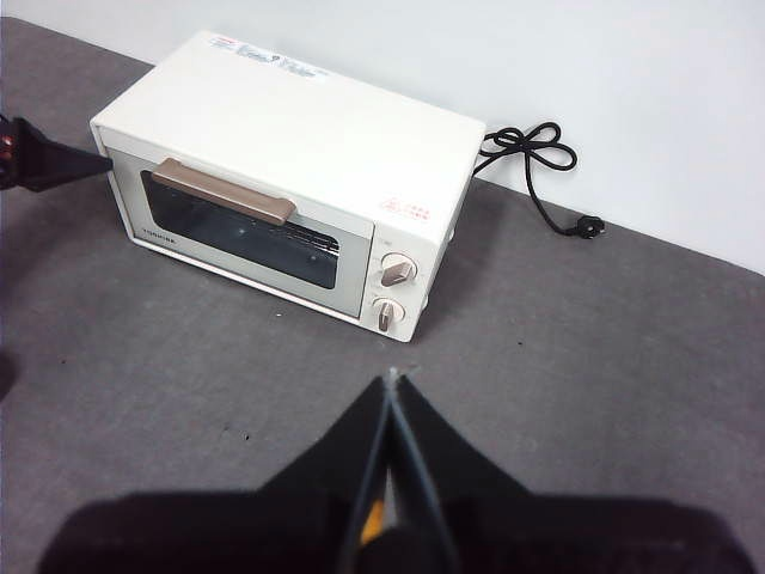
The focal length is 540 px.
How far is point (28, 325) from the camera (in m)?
0.595
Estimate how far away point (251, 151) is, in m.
0.531
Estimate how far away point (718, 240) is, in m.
0.834
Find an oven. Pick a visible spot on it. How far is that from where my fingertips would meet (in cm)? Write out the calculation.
Where the fingertips would meet: at (396, 414), depth ≈ 12.3 cm
Oven: at (310, 120), depth ≈ 57.6 cm
Forward = object depth - fingertip depth = 57.6 - 12.3 = 45.3 cm
Right of the fingertips ≈ -8.9 cm
Down from the fingertips ≈ -20.6 cm
Straight-line distance = √(forward² + right² + down²) = √(45.3² + (-8.9)² + (-20.6)²) = 50.6 cm
